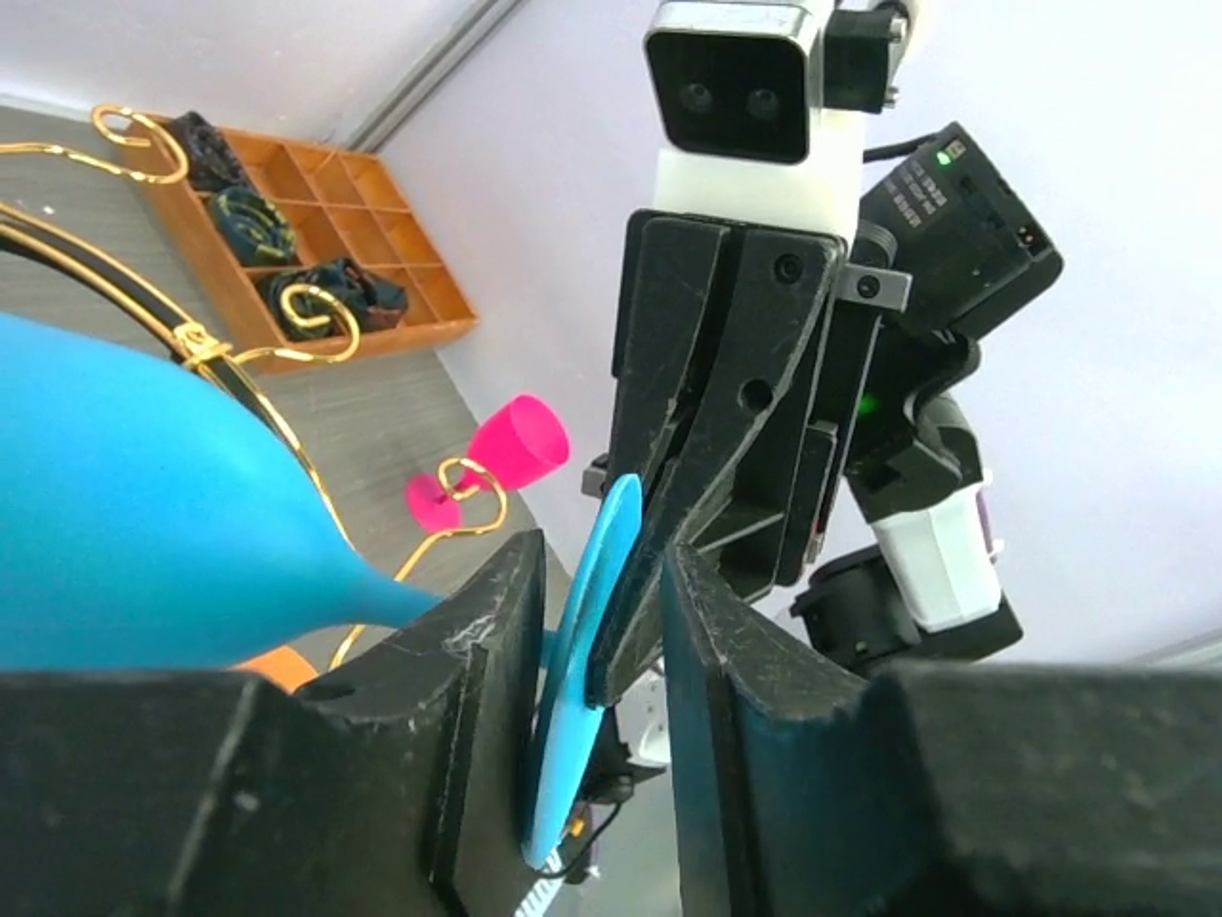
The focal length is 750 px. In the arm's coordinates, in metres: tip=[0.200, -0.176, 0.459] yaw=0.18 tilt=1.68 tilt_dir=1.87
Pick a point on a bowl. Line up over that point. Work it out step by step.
Bowl: at (132, 516)
Where the gripper would land: left of the picture
Offset right in the picture ≈ -0.068 m, ignoring height (the point only appears right of the landing spot because of the viewpoint)
Offset up in the picture ≈ -0.003 m
Picture right, in the arm's axes = (cos(yaw), sin(yaw)) = (cos(0.18), sin(0.18)) = (0.984, 0.179)
Picture up, in the arm's axes = (-sin(yaw), cos(yaw)) = (-0.179, 0.984)
Move = offset right * picture right + offset up * picture up = -0.068 * (0.984, 0.179) + (-0.003) * (-0.179, 0.984) = (-0.066, -0.015) m
Target = tip + move = (0.200, -0.176) + (-0.066, -0.015) = (0.134, -0.191) m
Length of the move = sqrt((-0.066)^2 + (-0.015)^2) = 0.068 m
Lined up before the move (within 0.02 m)? 0.068 >= 0.02, so no
